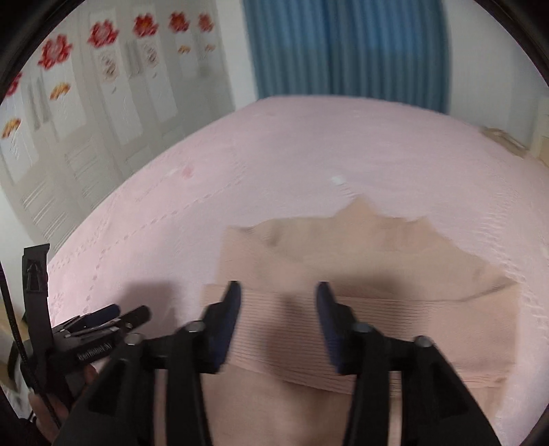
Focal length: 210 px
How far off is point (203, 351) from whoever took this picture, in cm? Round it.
6
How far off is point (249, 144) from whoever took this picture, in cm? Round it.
59
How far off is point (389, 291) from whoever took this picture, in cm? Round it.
21
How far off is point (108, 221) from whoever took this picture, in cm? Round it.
41
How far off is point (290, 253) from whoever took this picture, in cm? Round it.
27
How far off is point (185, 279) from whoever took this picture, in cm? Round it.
27
